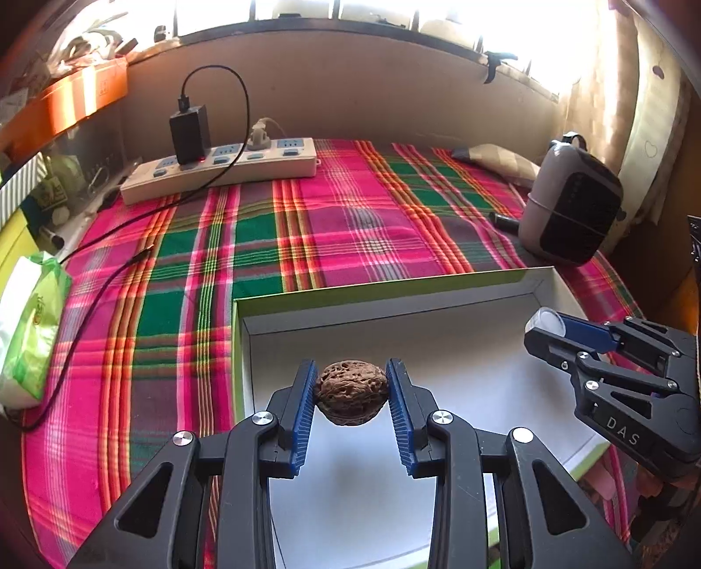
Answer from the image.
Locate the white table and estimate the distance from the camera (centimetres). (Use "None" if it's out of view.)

None

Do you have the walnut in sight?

yes

